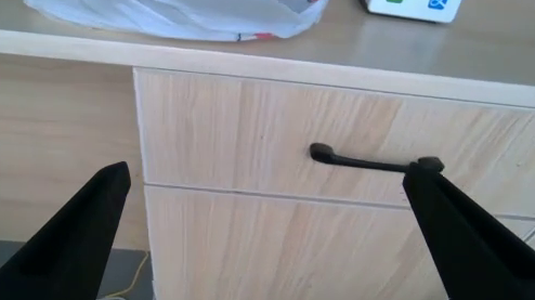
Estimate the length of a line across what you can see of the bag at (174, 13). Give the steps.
True span ≈ 23.2 cm
Endpoints: (42, 13), (321, 13)
Span in the image = 321 - 42 = 279 px
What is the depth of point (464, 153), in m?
0.319
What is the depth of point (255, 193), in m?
0.357
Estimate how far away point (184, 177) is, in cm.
34.5
